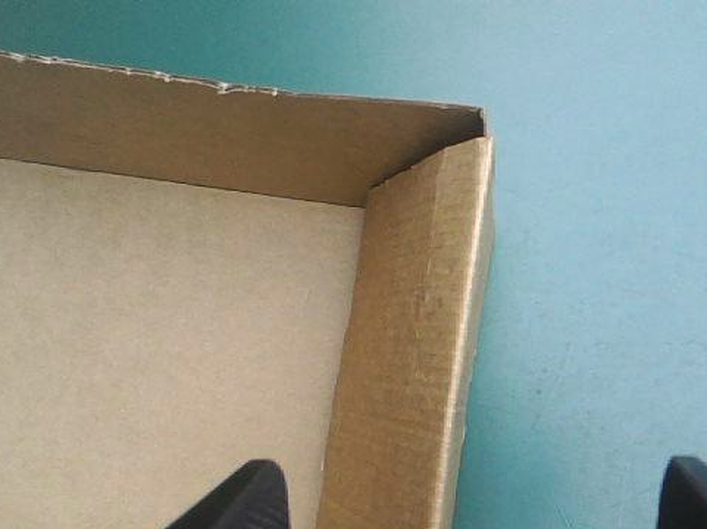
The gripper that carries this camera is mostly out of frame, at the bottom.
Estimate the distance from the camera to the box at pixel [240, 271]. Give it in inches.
It's roughly 12.7 in from the lens.
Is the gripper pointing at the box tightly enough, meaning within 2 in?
no
